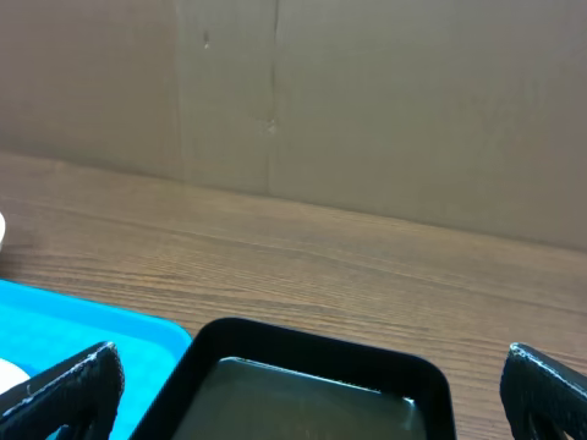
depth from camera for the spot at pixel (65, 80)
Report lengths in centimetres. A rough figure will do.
64 centimetres
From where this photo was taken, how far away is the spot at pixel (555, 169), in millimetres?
535 millimetres
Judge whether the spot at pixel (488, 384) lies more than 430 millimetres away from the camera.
No
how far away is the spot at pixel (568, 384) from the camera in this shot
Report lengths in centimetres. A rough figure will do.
7 centimetres
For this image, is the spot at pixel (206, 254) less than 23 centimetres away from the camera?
No
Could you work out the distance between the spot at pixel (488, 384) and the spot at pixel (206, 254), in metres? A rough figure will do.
0.33 metres
